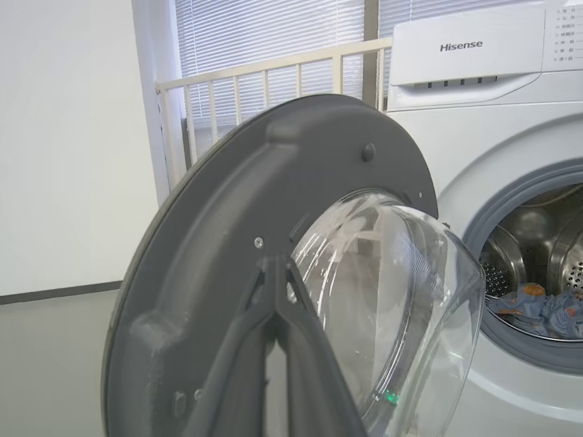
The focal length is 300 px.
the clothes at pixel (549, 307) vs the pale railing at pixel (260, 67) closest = clothes
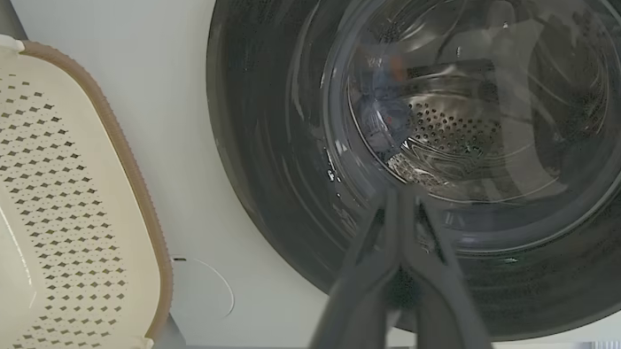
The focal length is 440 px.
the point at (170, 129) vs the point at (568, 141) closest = point at (568, 141)
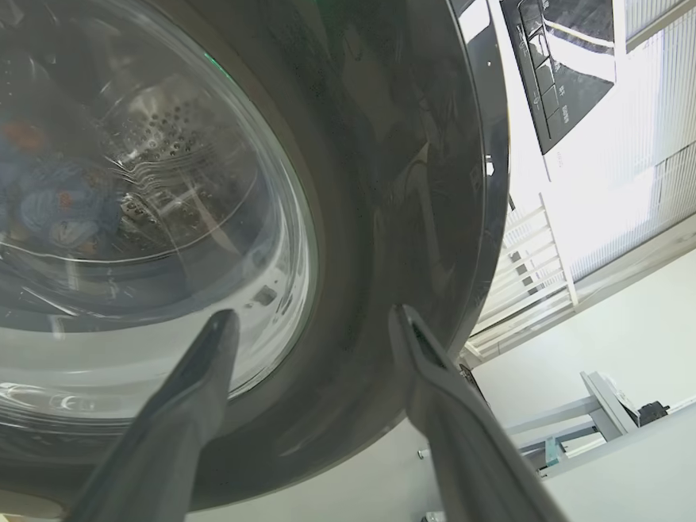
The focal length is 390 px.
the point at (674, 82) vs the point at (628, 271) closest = point at (674, 82)
